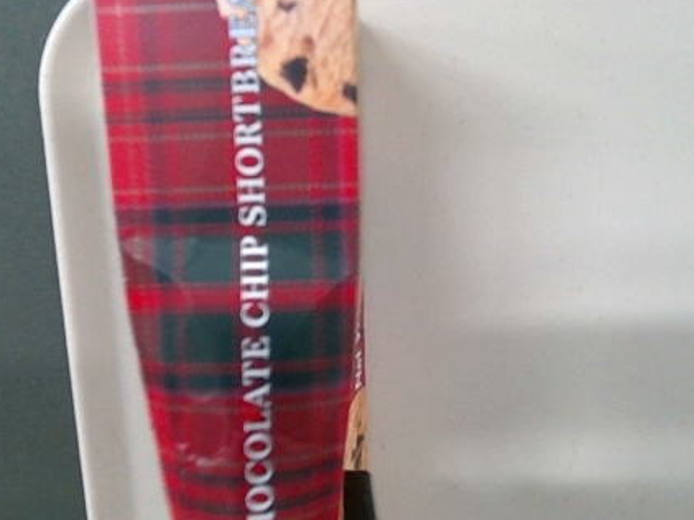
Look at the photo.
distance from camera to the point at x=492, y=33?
181 millimetres

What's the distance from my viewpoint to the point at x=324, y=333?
95 millimetres

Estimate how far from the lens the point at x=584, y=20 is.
181 millimetres

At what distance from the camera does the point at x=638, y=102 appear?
184 millimetres

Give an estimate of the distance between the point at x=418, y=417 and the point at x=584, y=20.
124 millimetres

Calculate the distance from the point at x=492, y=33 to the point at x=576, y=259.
69 millimetres

